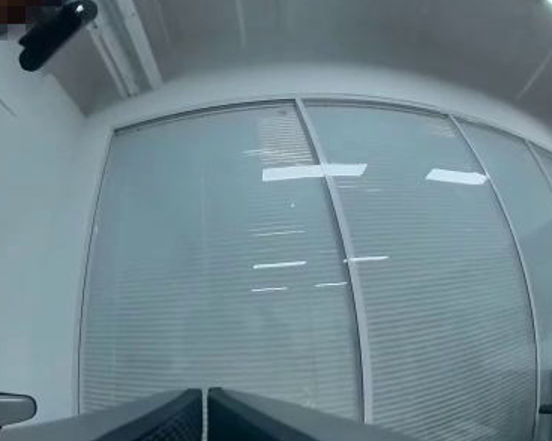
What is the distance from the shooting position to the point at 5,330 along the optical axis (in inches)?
14.22

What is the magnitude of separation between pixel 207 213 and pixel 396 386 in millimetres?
949

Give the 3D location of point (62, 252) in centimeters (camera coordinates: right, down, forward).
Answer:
(-92.4, 9.2, 70.7)

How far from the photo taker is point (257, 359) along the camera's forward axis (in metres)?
0.656

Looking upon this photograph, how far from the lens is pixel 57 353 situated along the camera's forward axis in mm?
493

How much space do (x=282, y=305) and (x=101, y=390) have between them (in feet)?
2.494

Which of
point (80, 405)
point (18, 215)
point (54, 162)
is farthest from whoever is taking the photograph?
point (54, 162)

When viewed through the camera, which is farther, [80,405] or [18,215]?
[18,215]

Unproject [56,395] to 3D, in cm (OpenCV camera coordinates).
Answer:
(-77.6, 61.9, 40.2)

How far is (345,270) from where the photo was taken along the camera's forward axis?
844 mm

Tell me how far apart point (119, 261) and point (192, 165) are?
0.551 metres

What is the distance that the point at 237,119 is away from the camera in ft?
3.941

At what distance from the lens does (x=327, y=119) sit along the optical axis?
49.17 inches

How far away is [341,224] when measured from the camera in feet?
3.028

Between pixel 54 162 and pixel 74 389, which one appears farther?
pixel 54 162

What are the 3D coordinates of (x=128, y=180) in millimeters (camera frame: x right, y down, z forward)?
(-692, -228, 963)

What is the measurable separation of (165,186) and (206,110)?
1.756ft

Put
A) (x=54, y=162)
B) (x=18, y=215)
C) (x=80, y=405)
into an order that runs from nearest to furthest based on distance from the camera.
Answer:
(x=80, y=405)
(x=18, y=215)
(x=54, y=162)

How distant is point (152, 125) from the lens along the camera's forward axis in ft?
3.820

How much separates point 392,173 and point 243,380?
3.543ft

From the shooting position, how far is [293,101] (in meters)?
1.294

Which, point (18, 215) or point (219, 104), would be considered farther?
point (219, 104)

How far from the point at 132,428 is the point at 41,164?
1353 millimetres
